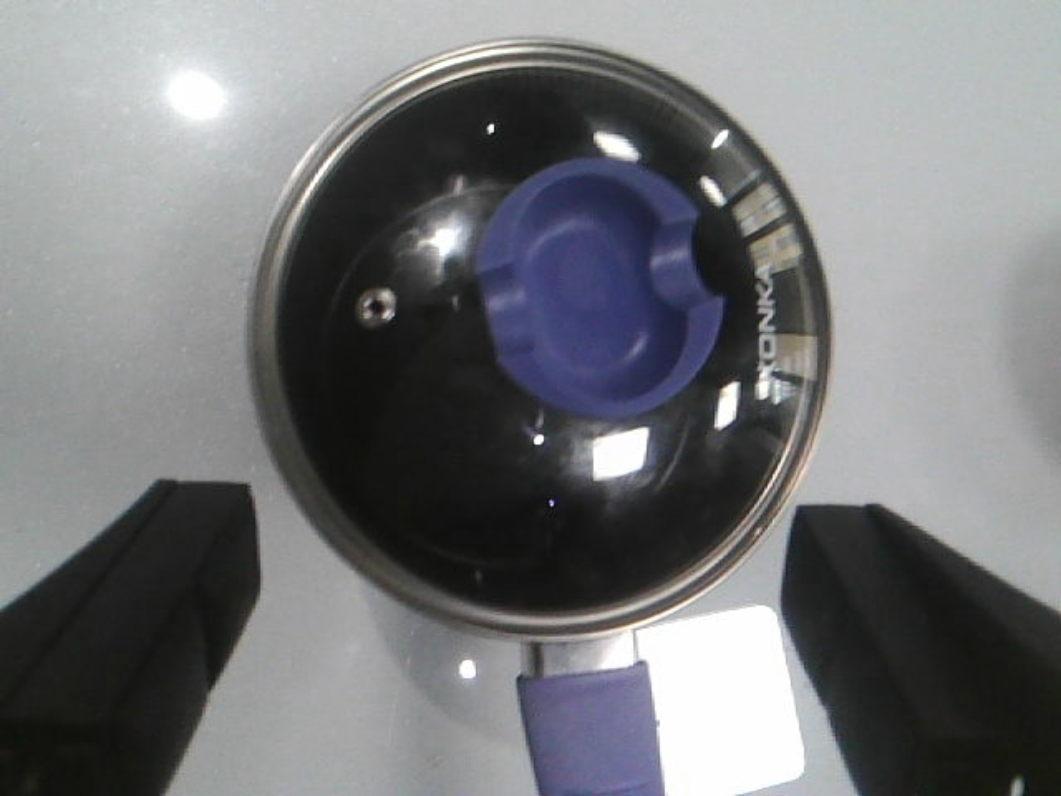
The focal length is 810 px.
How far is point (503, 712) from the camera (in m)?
0.31
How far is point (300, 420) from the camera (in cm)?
21.9
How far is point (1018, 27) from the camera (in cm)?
40.4
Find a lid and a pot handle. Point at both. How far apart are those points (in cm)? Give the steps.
Lid: pixel (542, 310), depth ≈ 18.7 cm
Pot handle: pixel (587, 720), depth ≈ 22.8 cm
Difference across the image ≈ 11.1 cm
Depth difference = 22.8 − 18.7 = 4.1 cm
Straight-line distance = √(difference across the image² + depth difference²) = √(11.1² + 4.1²) = 11.8 cm
